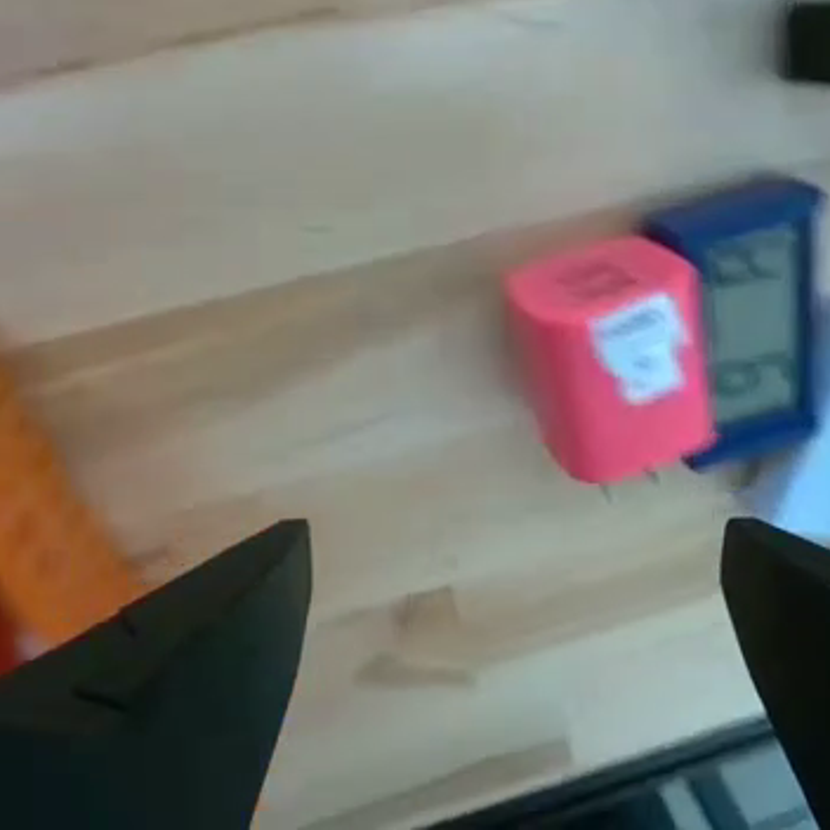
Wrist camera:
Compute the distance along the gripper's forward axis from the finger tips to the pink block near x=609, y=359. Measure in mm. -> 40mm.
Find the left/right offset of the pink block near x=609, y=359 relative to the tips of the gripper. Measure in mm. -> Right 18mm.
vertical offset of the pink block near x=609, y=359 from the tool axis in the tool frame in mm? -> Up 16mm.
